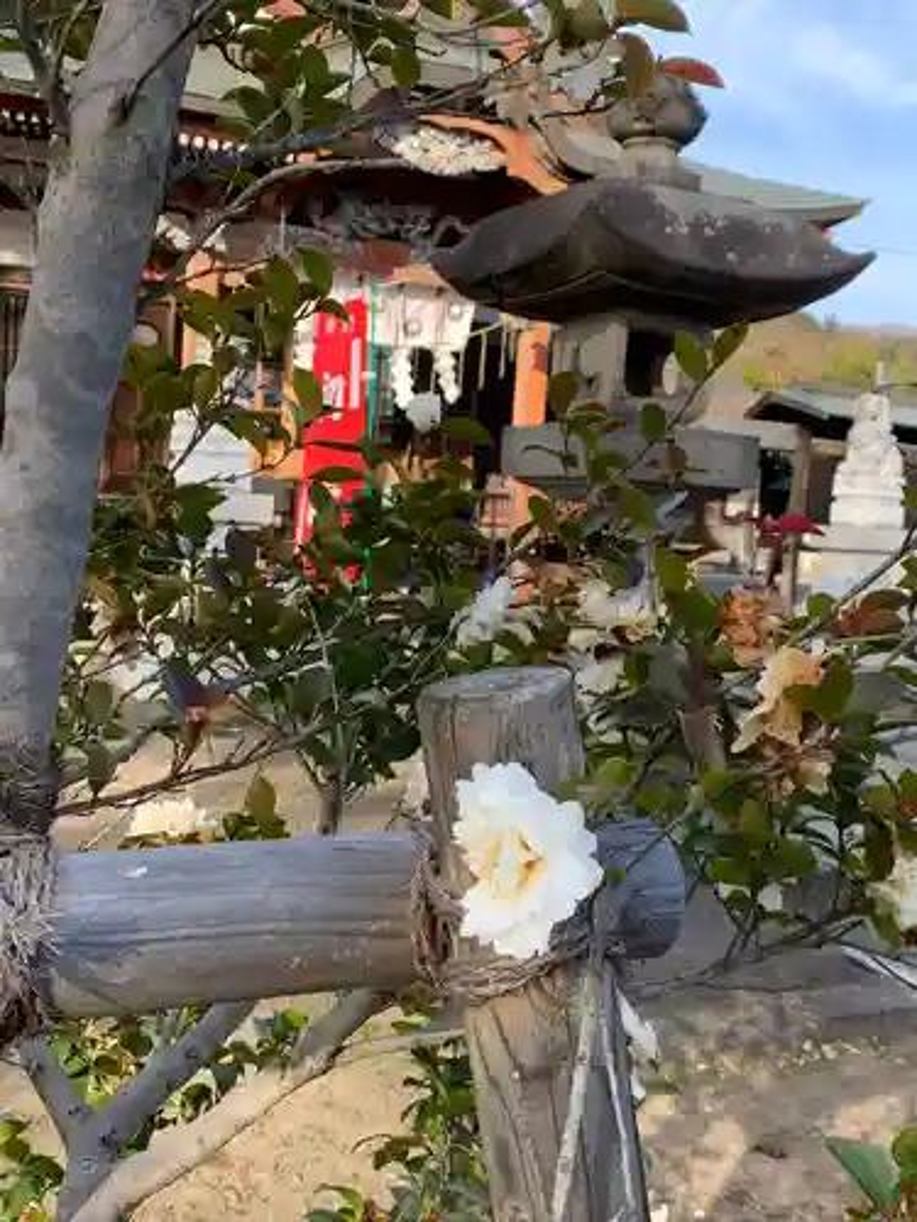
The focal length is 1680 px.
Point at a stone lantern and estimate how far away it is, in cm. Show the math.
Location: (644, 287)
Edges: (575, 497), (693, 91)
Size in the image = √((693 − 575)² + (497 − 91)²) = 423 px
Actual size ≈ 121.2 cm
Distance = focal length × actual size / size in the image = 1680 × 121.2 / 423 = 481.4 cm
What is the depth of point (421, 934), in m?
2.157
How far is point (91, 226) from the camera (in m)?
2.200
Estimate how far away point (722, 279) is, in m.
4.739
